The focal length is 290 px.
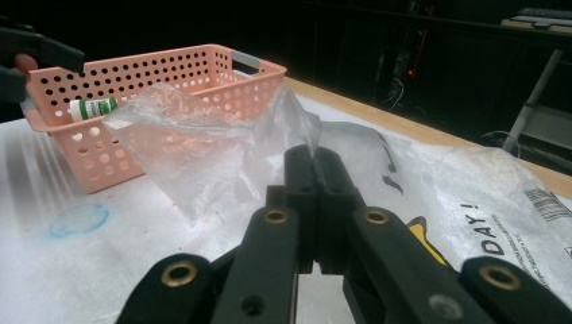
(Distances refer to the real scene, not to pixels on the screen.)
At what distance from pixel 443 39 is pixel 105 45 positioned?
168.8 cm

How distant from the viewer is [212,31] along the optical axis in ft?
4.41

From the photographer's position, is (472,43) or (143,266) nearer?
(143,266)

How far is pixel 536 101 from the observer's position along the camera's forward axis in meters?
1.29

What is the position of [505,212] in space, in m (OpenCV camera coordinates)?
(0.204, 0.047, 0.271)

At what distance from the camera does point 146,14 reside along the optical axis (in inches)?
41.84

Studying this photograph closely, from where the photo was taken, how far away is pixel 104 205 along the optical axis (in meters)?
0.29

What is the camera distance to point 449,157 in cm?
31.8

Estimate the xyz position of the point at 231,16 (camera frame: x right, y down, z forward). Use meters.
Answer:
(-0.260, -0.698, 1.406)

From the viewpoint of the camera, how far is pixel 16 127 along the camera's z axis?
1.402 feet

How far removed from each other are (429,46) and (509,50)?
1.507 ft

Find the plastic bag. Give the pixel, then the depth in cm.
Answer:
(486, 196), 28.5 cm

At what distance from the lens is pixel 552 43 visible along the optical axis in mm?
765

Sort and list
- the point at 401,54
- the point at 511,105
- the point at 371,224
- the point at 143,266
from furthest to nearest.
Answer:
1. the point at 401,54
2. the point at 511,105
3. the point at 143,266
4. the point at 371,224

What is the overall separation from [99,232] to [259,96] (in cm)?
24.3

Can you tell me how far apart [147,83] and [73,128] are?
0.26 m

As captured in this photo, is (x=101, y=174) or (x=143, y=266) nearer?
(x=143, y=266)

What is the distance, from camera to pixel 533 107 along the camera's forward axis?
51.28 inches
